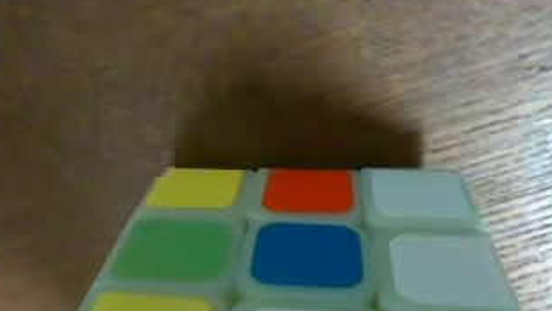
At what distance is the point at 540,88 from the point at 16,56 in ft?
0.311

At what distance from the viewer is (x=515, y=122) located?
0.107 m

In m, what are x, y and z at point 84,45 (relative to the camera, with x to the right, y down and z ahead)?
(-0.034, -0.020, 0.103)

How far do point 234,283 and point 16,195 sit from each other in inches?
2.35

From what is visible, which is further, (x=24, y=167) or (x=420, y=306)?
(x=24, y=167)

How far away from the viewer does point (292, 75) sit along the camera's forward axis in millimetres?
105

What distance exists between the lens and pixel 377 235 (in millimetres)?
89

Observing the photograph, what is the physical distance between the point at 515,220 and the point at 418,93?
3.4 cm

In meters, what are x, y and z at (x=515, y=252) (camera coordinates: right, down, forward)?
(0.049, 0.020, 0.119)

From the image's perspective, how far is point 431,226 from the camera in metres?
0.091

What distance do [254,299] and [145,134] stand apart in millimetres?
46

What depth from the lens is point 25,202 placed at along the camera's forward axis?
11.7 centimetres

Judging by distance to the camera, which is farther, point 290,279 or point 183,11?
point 183,11

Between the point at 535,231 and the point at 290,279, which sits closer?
the point at 290,279

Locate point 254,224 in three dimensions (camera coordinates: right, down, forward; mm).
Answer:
(-3, 11, 93)

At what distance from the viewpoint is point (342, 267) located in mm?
83

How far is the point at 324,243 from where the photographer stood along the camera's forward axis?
87mm

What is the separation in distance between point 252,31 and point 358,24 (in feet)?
0.060

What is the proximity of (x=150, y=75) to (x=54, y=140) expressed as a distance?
0.93 inches

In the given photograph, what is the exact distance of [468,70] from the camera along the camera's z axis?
0.103 m

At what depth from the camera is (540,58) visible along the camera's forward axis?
0.102 metres
